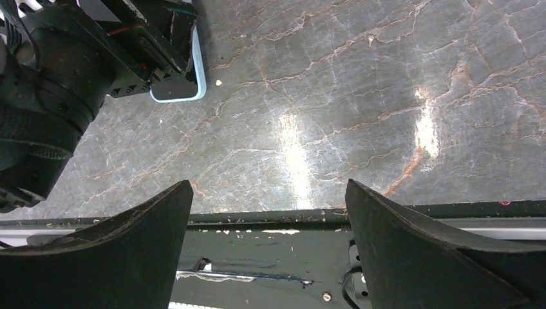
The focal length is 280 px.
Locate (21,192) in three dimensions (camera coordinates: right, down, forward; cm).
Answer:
(-14.7, 2.2, 16.1)

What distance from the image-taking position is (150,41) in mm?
202

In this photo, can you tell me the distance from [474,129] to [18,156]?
307 millimetres

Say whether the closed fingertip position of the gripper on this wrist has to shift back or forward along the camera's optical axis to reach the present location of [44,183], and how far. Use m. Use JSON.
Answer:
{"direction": "forward", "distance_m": 0.018}

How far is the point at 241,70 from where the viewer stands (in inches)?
11.32

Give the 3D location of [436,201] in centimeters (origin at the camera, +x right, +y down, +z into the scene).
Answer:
(14.6, 4.1, 24.3)

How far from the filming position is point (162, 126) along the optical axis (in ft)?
1.14

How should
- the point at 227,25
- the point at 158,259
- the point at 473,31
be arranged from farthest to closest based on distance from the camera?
the point at 227,25, the point at 473,31, the point at 158,259

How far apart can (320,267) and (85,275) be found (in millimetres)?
272

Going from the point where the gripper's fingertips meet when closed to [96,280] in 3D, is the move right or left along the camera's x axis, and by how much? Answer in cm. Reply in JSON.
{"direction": "left", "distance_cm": 4.1}

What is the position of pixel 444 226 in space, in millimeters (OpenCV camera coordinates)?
(55, 23, 87)

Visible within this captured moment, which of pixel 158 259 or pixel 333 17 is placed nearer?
pixel 158 259

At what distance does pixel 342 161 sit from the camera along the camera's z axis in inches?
10.57

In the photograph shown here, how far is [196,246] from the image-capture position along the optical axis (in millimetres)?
370

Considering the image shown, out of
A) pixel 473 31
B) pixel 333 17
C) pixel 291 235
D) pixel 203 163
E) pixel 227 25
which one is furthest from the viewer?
pixel 203 163

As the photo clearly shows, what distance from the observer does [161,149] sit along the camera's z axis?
1.163 feet

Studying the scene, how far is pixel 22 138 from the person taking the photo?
0.466ft

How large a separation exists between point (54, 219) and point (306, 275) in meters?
0.47

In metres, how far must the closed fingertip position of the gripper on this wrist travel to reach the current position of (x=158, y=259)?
0.06

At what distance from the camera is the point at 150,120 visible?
13.83 inches

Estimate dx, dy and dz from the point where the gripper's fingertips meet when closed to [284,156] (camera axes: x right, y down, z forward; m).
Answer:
(0.015, -0.016, 0.142)

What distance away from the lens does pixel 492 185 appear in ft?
0.74

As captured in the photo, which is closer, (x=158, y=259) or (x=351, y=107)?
(x=158, y=259)

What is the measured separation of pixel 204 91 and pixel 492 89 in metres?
0.26

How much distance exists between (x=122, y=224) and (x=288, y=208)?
8.99 inches

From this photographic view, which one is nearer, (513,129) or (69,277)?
(69,277)

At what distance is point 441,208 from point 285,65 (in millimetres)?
196
